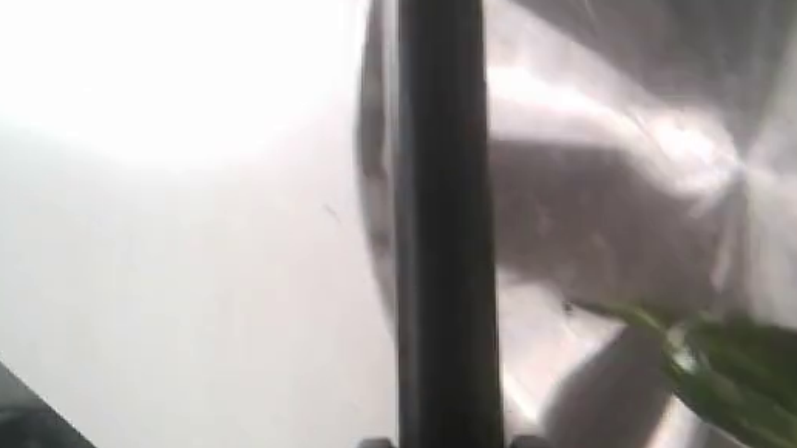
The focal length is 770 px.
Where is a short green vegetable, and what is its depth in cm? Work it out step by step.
Location: (796, 396)
Opposite edges: (711, 423), (756, 322)
Apparent size = sqrt((756 - 711)^2 + (423 - 322)^2) = 111 px
Real size: about 2.8 cm
Depth = focal length * real size / apparent size = 770 * 2.8 / 111 = 19.4 cm
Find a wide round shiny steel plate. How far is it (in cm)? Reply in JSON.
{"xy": [712, 130], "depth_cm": 20.0}
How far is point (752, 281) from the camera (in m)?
0.200
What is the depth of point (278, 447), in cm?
36.3
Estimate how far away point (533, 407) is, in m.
0.250
